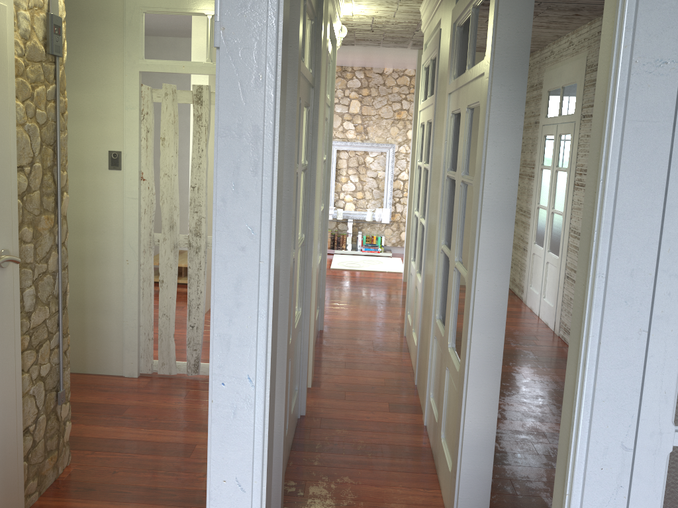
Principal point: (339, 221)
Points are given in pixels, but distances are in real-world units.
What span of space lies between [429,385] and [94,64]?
3.09 metres

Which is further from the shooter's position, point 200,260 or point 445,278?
point 200,260

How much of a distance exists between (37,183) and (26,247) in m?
0.29

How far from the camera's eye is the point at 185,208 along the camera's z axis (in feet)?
25.3

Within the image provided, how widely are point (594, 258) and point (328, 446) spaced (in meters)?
2.59

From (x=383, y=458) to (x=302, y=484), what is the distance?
52 centimetres

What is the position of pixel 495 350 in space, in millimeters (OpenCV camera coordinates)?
(659, 546, 2467)

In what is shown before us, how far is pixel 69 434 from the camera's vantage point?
3.42 m

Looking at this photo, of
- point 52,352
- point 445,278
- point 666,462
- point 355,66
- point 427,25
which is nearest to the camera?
point 666,462

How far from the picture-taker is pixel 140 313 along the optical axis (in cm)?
424

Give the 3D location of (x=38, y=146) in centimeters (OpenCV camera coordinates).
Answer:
(-136, -34, 265)

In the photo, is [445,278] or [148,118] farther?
[148,118]

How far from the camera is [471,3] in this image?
2.90 metres

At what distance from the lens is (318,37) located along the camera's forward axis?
138 inches

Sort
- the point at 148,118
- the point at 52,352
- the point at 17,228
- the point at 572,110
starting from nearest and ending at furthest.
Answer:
1. the point at 17,228
2. the point at 52,352
3. the point at 148,118
4. the point at 572,110

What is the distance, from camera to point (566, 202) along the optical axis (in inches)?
225

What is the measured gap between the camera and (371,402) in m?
4.05

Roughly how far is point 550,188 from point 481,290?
13.7 feet

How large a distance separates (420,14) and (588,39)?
155 cm

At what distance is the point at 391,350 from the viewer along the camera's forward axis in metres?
5.09

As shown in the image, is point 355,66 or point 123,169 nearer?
point 123,169

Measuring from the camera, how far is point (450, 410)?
116 inches

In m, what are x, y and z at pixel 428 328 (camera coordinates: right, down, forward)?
(0.59, 0.71, 3.89)
